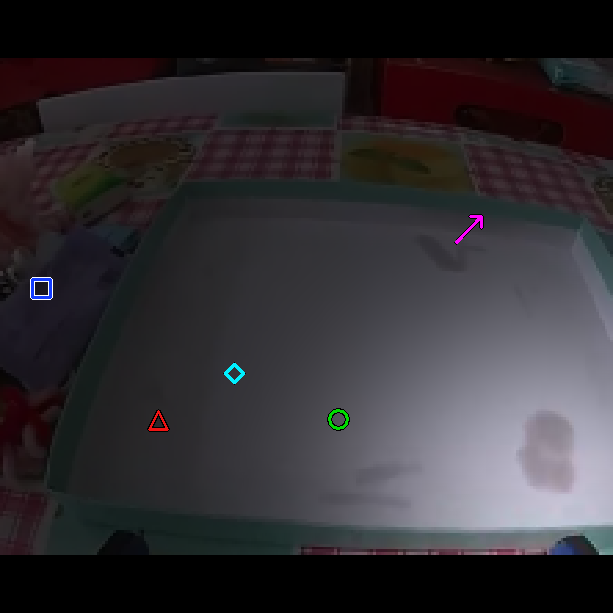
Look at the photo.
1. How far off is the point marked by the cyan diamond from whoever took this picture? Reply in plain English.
About 9.2 in from the camera.
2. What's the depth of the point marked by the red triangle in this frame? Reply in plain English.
It's about 8.4 in away.
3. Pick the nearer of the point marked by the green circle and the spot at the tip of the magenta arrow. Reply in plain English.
Pretty sure it's the point marked by the green circle.
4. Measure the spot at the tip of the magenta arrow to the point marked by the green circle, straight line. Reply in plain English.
Around 7.3 in.
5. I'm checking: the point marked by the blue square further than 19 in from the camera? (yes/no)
No.
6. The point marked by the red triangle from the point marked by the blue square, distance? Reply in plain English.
I get 4.3 in.
